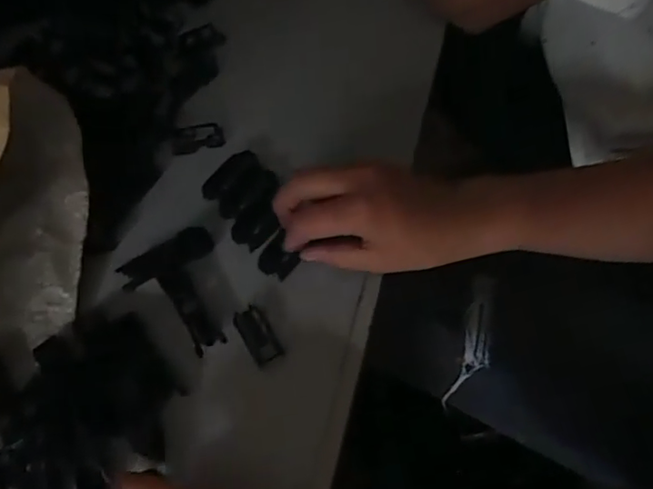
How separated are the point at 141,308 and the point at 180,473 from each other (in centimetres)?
11.1

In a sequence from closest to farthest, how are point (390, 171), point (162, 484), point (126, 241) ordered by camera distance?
point (162, 484) < point (390, 171) < point (126, 241)

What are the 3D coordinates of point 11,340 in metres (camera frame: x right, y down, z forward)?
(-0.207, 0.063, 0.375)

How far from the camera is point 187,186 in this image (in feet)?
1.420

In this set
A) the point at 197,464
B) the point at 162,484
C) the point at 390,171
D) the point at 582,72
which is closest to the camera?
the point at 162,484

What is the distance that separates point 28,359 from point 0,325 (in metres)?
0.040

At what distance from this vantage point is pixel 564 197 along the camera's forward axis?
367 millimetres

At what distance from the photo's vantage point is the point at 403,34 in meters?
0.558

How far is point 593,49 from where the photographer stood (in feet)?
1.651

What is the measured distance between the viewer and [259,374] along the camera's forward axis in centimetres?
35.4

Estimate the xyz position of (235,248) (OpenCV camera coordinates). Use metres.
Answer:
(-0.064, 0.003, 0.402)

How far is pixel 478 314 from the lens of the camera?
1.565ft

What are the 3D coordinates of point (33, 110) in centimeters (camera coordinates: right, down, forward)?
(-18.3, -8.4, 35.6)

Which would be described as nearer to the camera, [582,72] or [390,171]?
[390,171]

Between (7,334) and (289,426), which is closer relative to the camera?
(289,426)

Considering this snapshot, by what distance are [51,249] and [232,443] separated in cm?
18.2

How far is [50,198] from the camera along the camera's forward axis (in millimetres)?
387

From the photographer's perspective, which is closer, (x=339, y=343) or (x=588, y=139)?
(x=339, y=343)

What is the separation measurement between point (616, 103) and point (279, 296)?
0.358 m

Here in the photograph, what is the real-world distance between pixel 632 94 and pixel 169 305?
16.60 inches

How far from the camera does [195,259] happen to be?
40.3 centimetres

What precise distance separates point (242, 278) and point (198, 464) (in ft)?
0.400

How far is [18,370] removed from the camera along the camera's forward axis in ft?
1.179
